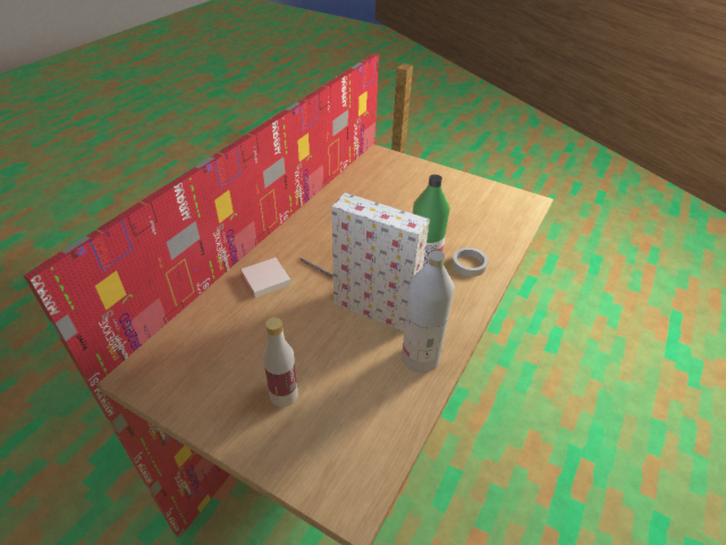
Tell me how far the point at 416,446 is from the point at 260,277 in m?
0.59

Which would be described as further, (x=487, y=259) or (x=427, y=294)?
(x=487, y=259)

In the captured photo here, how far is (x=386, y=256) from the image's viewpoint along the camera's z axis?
1114 millimetres

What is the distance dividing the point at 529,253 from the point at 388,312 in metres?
1.79

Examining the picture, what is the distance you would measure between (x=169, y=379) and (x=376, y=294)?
1.630 ft

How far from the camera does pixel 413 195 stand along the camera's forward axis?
166.6 cm

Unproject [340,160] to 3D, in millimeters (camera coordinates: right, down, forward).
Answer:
(-75, -377, 1731)

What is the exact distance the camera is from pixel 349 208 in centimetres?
109.4

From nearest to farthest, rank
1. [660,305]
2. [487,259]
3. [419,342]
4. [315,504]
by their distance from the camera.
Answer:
1. [315,504]
2. [419,342]
3. [487,259]
4. [660,305]

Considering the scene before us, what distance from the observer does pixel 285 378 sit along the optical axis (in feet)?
3.34

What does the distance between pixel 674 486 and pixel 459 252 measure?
4.153 ft

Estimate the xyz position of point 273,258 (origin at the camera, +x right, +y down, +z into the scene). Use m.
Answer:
(-0.242, -0.038, 1.394)

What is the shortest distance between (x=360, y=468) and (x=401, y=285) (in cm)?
39.3

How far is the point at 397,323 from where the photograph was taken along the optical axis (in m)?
1.23

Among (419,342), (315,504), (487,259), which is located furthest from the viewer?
(487,259)

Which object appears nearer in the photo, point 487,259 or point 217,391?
point 217,391

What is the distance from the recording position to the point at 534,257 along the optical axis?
9.100 ft

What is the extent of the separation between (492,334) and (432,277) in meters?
1.48

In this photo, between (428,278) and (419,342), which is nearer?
(428,278)

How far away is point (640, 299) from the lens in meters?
2.56

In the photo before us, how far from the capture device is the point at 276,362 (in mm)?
984

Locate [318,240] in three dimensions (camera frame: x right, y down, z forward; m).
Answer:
(-0.130, -0.094, 1.489)

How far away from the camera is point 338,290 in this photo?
4.139ft
